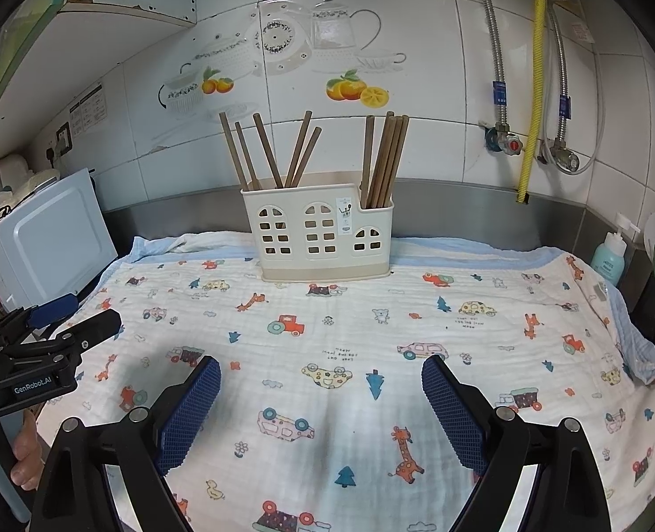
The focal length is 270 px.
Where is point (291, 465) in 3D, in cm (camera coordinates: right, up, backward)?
(-2.8, -16.2, -17.8)

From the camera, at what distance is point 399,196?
44.3 cm

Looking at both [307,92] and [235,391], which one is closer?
[235,391]

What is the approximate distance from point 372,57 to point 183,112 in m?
0.358

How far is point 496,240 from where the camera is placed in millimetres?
448

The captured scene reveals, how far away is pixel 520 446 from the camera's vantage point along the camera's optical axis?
0.045m

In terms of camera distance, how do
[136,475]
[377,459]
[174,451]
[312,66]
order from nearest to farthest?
[136,475] < [174,451] < [377,459] < [312,66]

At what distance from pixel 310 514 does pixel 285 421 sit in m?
0.092

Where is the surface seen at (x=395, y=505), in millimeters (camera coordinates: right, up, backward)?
(54, -179, -141)

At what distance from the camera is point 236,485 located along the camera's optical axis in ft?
0.522

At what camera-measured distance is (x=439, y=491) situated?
145mm

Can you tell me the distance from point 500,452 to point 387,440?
0.588 feet

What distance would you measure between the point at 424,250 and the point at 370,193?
0.180m

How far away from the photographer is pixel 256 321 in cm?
33.1

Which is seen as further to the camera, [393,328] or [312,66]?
[312,66]

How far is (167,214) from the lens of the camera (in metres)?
0.512

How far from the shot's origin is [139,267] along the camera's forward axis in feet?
1.574

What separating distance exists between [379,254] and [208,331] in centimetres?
25.4

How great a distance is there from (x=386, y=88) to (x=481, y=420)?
0.454 metres

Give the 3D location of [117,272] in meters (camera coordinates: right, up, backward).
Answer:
(-0.464, -0.005, -0.473)

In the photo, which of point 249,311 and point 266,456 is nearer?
point 266,456

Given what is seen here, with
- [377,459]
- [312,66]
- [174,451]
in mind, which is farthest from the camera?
[312,66]

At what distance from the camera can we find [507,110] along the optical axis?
0.338 metres
